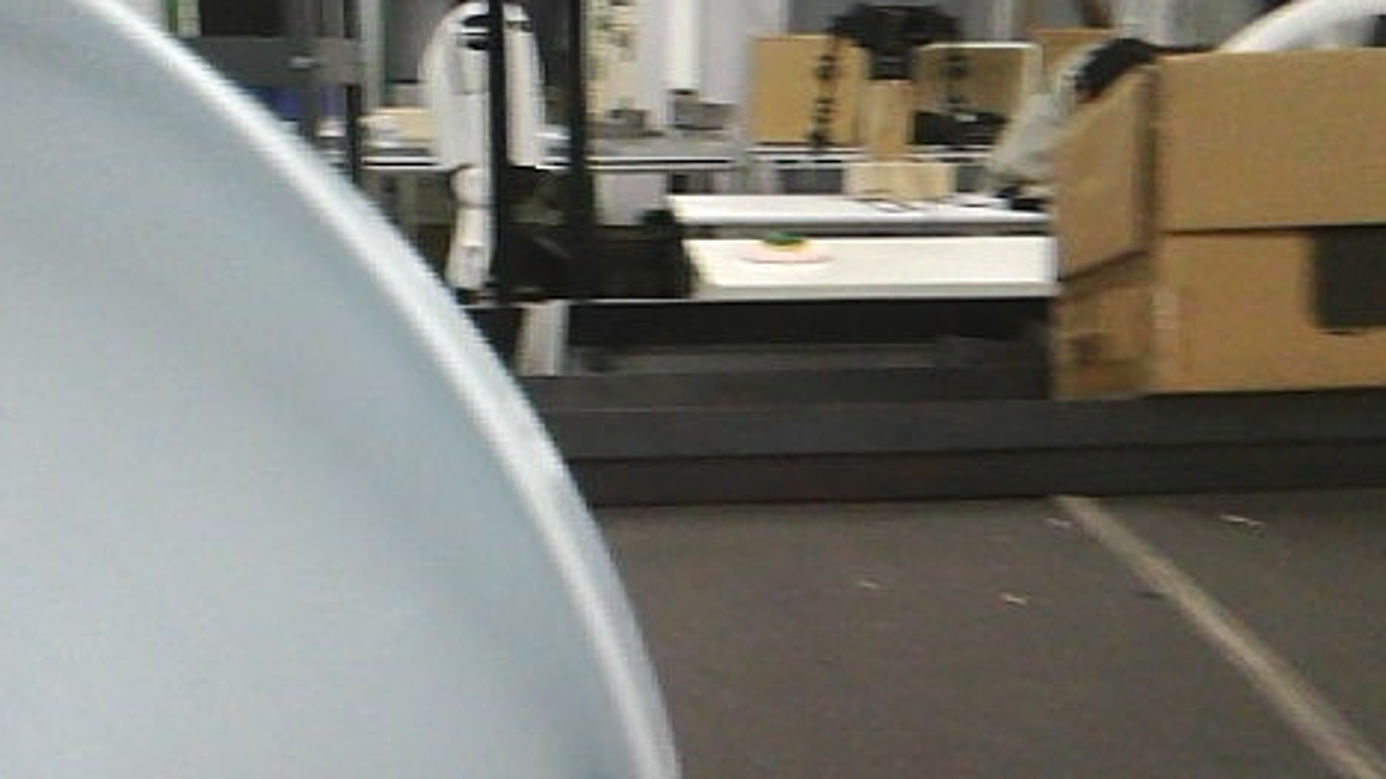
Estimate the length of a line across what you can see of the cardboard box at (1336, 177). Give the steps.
True size ≈ 25.5 cm
Endpoints: (1333, 50), (1343, 385)
Apparent size = √((1343 - 1333)² + (385 - 50)²) = 335 px
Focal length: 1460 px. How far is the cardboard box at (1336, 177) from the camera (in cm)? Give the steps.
Distance = focal length × true size / apparent size = 1460 × 25.5 / 335 = 111.1 cm
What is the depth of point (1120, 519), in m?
1.14
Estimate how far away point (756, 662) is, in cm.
90.2
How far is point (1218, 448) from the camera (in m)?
1.17
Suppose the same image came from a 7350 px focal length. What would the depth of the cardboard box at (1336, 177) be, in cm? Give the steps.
Distance = focal length × true size / apparent size = 7350 × 25.5 / 335 = 559.5 cm
